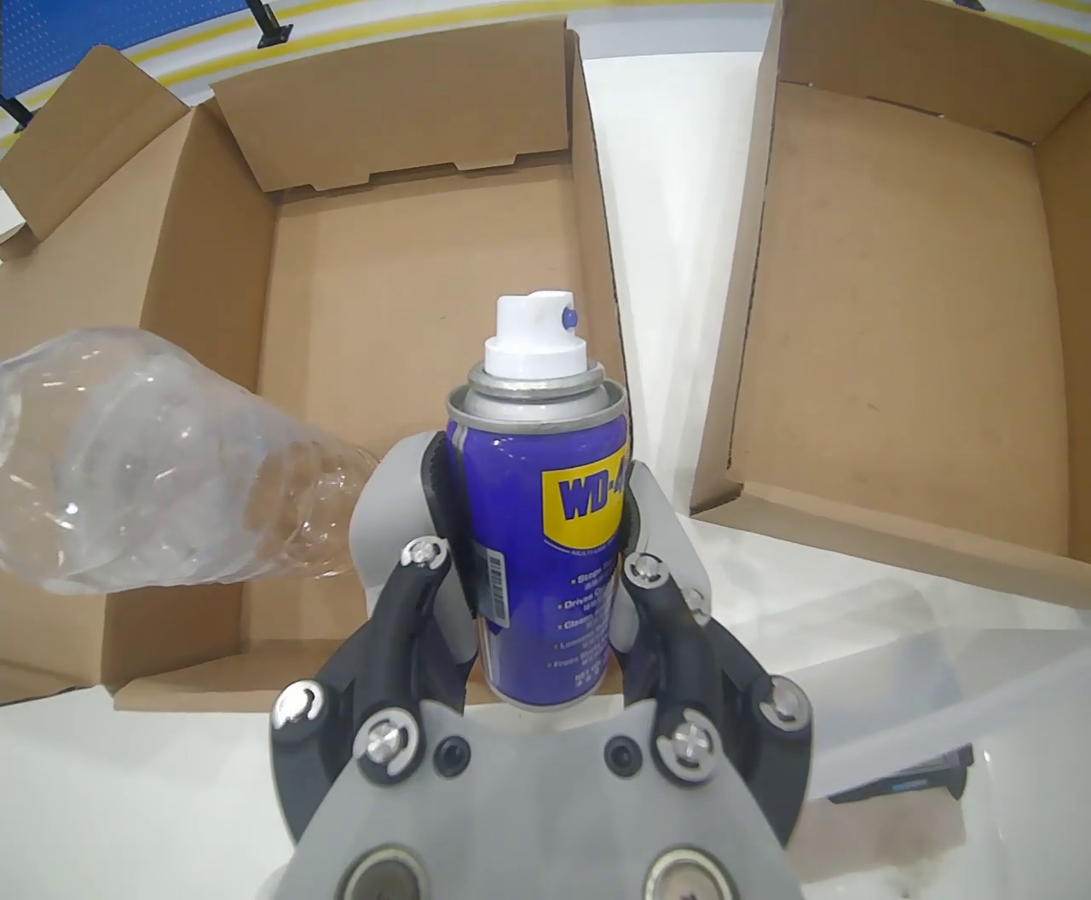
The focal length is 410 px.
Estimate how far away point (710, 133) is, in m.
0.26
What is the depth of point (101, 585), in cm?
9.3
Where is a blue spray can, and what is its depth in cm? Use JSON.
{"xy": [539, 426], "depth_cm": 9.1}
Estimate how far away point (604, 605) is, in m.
0.12
